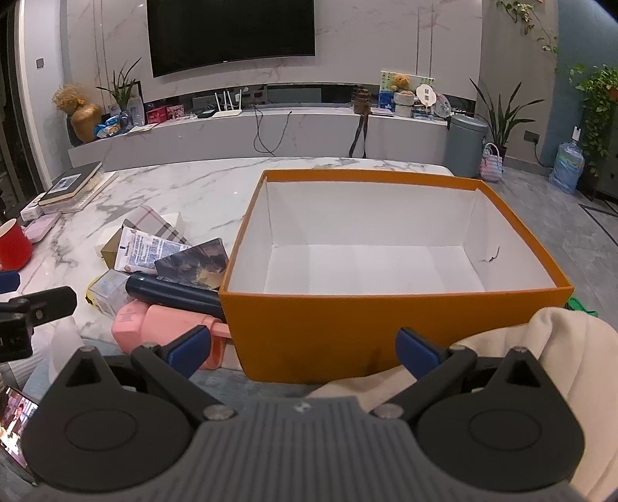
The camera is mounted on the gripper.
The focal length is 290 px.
[request] Which one is more in the foreground, the dark blue tube at pixel <174, 295> or the cream cloth at pixel <541, 348>?
[reply] cream cloth
[request] How much distance separates the camera from point <223, 50> (cm)? Leave out the unit.
[reply] 151.6
[request] Check if the open orange box at pixel <309, 328> is closer to camera than the pink cylinder at pixel <170, 321>. (Y/N)
[reply] Y
[request] Looking at this photo, what's the depth of point <64, 194> (cm)? Leave out the unit.
[reply] 53.4
